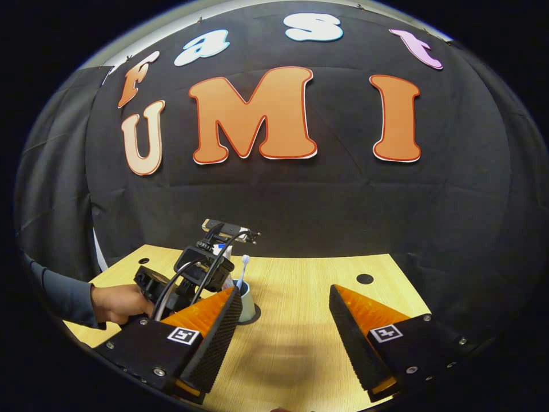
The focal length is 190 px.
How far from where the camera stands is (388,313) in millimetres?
83

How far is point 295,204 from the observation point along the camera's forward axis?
0.558 m

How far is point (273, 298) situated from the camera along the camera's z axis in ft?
1.482

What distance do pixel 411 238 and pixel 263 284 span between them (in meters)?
0.547

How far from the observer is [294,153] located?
1.595 feet

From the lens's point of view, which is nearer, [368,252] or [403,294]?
[403,294]

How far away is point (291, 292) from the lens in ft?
1.534

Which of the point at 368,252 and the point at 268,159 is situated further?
the point at 368,252

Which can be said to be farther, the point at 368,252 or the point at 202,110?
the point at 368,252

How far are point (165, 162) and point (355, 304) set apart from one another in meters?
0.713

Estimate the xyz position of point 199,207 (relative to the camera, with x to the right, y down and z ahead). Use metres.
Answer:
(-0.273, 0.005, 0.630)

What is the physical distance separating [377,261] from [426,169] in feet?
1.302

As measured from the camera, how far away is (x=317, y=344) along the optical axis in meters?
0.276

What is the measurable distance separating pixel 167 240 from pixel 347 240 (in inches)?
30.33

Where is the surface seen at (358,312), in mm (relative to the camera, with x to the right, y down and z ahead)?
(55, 79, 93)

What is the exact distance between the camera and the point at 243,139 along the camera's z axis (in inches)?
19.42

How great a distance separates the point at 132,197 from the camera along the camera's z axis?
2.270ft

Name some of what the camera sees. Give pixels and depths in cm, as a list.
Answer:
- wooden desktop [303, 286]: 48.9 cm
